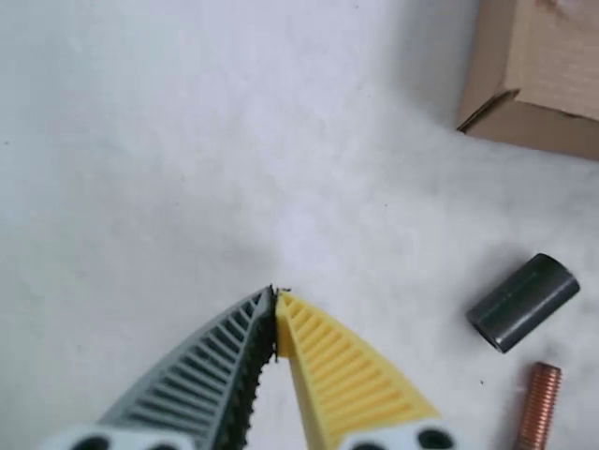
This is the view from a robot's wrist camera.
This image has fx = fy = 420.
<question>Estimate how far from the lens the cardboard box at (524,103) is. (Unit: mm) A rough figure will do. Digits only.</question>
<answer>117</answer>
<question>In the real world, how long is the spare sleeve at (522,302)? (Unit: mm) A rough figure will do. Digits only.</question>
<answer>35</answer>
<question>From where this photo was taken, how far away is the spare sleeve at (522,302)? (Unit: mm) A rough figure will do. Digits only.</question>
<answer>140</answer>
